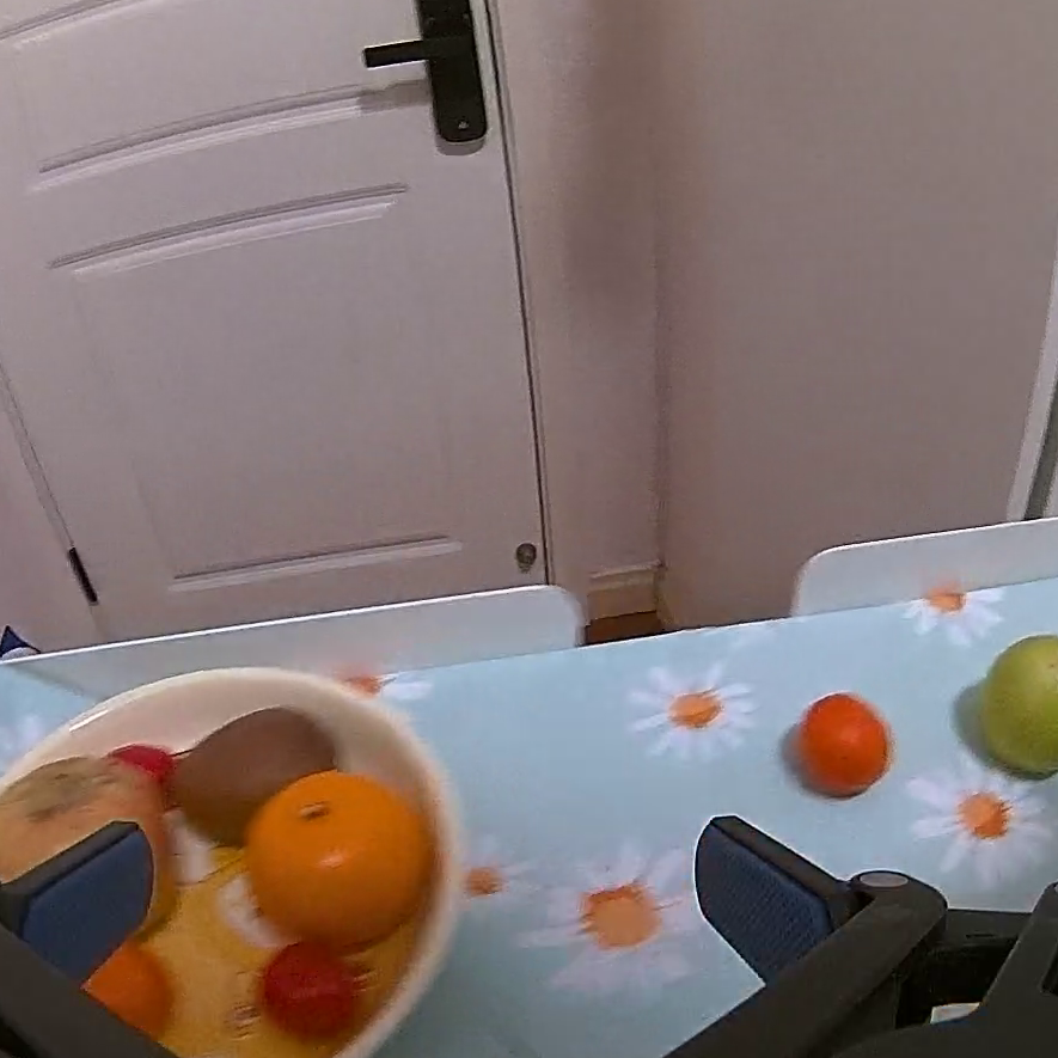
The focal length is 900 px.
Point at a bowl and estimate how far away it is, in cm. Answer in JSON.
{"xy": [177, 710], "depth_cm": 37.2}
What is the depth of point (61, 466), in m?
1.300
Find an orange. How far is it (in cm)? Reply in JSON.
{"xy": [336, 850], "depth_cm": 27.7}
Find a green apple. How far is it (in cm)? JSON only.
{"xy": [1040, 705], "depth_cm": 28.6}
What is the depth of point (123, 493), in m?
1.340
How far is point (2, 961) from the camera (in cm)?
7.7
